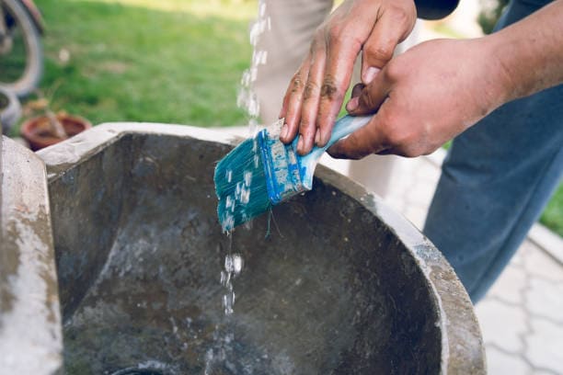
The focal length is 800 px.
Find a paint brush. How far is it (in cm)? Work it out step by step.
Location: (269, 171)
Opposite edges: (217, 206), (370, 116)
Size in the image = sqrt((370 - 217)^2 + (206 - 116)^2) = 178 px
Actual size: about 14.0 cm
Distance = focal length * actual size / size in the image = 800 * 14.0 / 178 = 62.9 cm
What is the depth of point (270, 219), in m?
0.711
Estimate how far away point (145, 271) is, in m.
0.732
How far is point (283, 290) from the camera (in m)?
0.709
